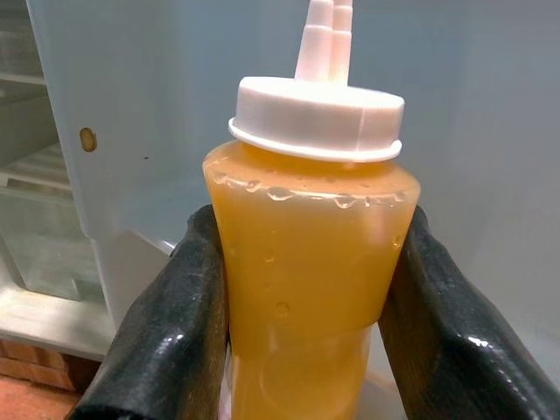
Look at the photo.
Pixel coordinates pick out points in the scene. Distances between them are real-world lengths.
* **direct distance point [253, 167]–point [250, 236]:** 1.3 centimeters
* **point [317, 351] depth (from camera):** 7.6 centimeters
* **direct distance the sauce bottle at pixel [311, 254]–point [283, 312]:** 1.5 centimeters
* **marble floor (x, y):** Not in frame
